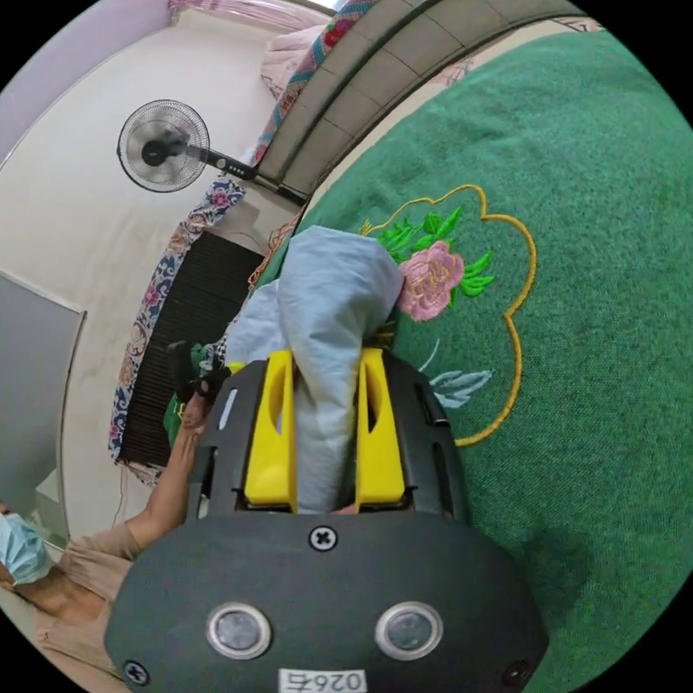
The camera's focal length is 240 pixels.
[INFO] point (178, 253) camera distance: 111.0 centimetres
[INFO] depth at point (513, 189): 11.5 centimetres
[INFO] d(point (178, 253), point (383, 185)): 135.0 centimetres
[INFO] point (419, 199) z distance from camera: 20.5 centimetres
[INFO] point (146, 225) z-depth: 108.6 centimetres
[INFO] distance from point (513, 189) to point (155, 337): 152.3 centimetres
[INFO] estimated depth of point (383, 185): 27.8 centimetres
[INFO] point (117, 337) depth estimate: 104.6 centimetres
